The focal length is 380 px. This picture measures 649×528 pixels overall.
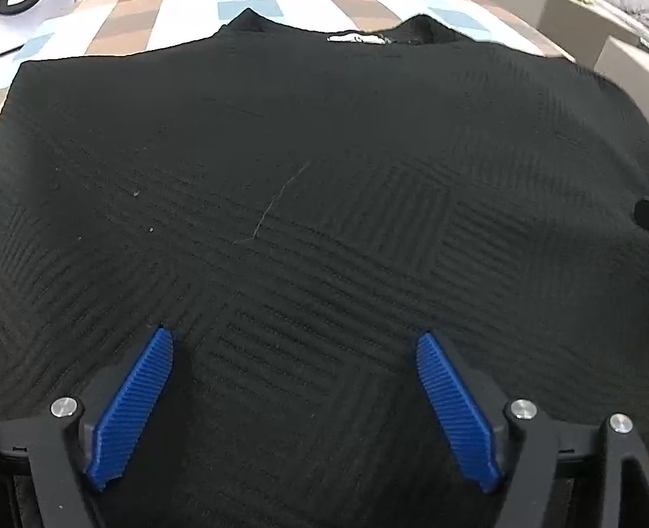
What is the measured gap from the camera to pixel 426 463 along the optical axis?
11.4cm

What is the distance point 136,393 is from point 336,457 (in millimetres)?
67

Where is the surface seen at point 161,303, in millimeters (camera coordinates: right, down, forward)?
(-62, 16, 133)

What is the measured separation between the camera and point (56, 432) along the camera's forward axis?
0.061m

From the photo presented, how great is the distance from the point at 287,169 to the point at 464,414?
0.136 meters

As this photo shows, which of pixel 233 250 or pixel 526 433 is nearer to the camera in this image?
pixel 526 433

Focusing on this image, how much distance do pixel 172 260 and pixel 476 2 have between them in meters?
0.703

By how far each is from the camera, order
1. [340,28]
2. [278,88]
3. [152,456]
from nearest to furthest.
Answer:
1. [152,456]
2. [278,88]
3. [340,28]

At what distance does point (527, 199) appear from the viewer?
0.604ft

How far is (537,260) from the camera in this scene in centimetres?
16.5

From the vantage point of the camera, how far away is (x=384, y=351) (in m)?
0.135

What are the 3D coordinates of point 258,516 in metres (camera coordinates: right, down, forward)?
(-0.019, 0.081, 0.099)

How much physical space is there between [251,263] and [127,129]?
11.8cm

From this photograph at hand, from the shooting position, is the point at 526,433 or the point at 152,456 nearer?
the point at 526,433

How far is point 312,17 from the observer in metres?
0.361

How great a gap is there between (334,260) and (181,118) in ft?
0.408

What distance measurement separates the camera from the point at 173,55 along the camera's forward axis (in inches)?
9.23

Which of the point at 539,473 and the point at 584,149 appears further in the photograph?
the point at 584,149

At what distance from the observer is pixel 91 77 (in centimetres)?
20.5

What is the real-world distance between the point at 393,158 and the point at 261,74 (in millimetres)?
111

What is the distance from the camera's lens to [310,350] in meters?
0.132

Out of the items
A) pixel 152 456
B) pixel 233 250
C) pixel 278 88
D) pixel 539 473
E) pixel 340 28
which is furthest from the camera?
pixel 340 28

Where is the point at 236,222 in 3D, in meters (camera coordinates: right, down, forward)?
(-0.037, -0.017, 0.157)
